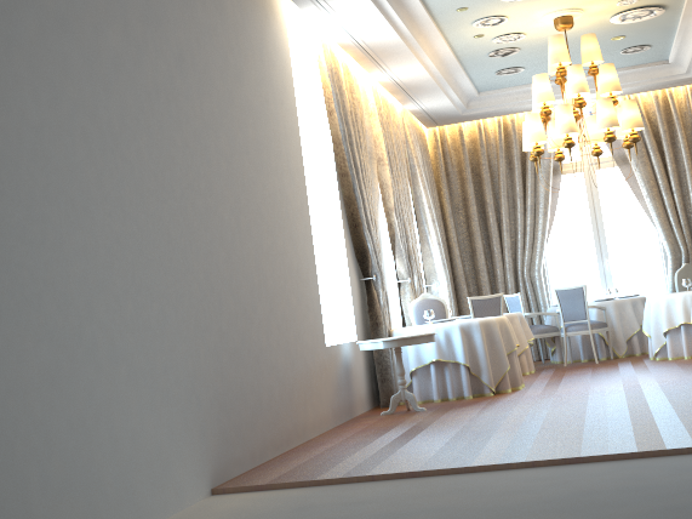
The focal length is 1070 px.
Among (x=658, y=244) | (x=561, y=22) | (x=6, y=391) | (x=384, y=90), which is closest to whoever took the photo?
(x=6, y=391)

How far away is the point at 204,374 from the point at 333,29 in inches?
206

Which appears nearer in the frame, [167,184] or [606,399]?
[167,184]

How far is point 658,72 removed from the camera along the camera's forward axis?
1659 cm

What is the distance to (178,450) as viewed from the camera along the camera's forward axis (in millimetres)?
6679

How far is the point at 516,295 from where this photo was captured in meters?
16.2

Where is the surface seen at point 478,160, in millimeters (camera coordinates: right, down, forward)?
(2224, -1671, 18132)

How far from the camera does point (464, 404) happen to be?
1119 centimetres

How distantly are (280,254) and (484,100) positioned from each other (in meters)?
8.63

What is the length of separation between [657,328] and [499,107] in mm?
4718

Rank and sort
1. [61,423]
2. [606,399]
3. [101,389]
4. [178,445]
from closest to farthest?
1. [61,423]
2. [101,389]
3. [178,445]
4. [606,399]

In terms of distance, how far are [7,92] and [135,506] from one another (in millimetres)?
2372

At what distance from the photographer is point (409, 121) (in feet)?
54.4

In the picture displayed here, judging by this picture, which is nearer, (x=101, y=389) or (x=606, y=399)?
(x=101, y=389)

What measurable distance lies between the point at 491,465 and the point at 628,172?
1175cm

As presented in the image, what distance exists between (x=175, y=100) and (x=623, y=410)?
438cm

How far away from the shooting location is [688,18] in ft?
45.0

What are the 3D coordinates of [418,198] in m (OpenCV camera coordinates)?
(1.12, -0.95, 16.65)

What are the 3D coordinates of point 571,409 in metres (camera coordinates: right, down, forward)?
(1.93, 1.28, 9.42)

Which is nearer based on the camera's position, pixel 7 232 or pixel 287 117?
pixel 7 232

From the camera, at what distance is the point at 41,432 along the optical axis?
511 cm

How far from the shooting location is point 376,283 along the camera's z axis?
12375 millimetres

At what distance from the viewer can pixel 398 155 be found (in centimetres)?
1505
